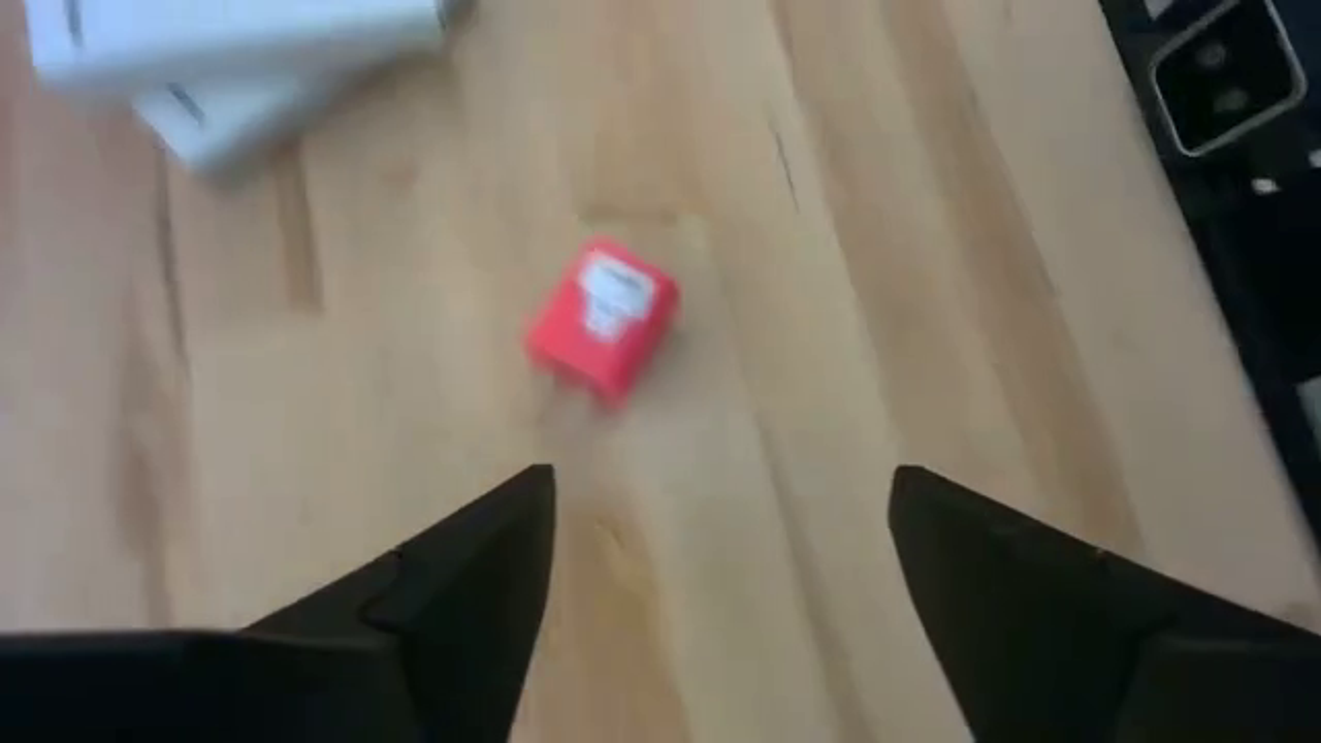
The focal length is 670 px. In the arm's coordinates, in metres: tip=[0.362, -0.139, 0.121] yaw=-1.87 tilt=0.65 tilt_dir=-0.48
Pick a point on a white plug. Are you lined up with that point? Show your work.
White plug: at (116, 48)
Going straight down, the gripper lands at: (650, 535)
Gap right in the image ≈ -0.167 m
Gap up in the image ≈ 0.137 m
Image right, in the arm's axes = (cos(yaw), sin(yaw)) = (cos(-1.87), sin(-1.87)) = (-0.295, -0.956)
Image up, in the arm's axes = (-sin(yaw), cos(yaw)) = (0.956, -0.295)
Move = gap right × image right + gap up × image up = -0.167 × (-0.295, -0.956) + 0.137 × (0.956, -0.295) = (0.180, 0.119) m
Target = tip + move = (0.362, -0.139) + (0.180, 0.119) = (0.542, -0.020) m
Distance to move = √(0.180² + 0.119²) = 0.216 m
Lined up (within 0.02 m)? 0.216 ≥ 0.02, so no
